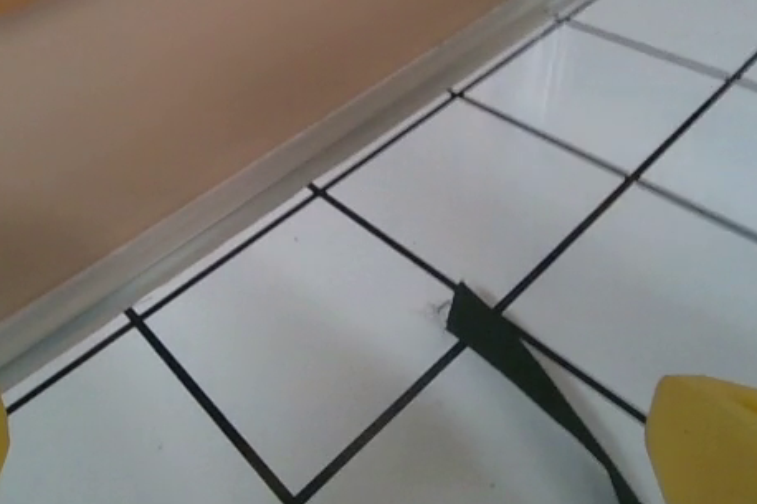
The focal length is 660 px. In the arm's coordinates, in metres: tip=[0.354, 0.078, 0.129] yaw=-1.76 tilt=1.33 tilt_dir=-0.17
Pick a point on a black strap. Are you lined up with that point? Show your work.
Black strap: pixel (536, 380)
Spot straight below the gripper: below the image
Offset right in the image: about 0.063 m
Offset up in the image: about 0.074 m
Image right, in the arm's axes = (cos(yaw), sin(yaw)) = (cos(-1.76), sin(-1.76)) = (-0.188, -0.982)
Image up, in the arm's axes = (-sin(yaw), cos(yaw)) = (0.982, -0.188)
Move = offset right * image right + offset up * image up = 0.063 * (-0.188, -0.982) + 0.074 * (0.982, -0.188) = (0.061, -0.076) m
Goal = tip + move = (0.354, 0.078) + (0.061, -0.076) = (0.415, 0.002) m
Length of the move = sqrt(0.061^2 + (-0.076)^2) = 0.097 m
Lined up (within 0.02 m)? 0.097 >= 0.02, so no
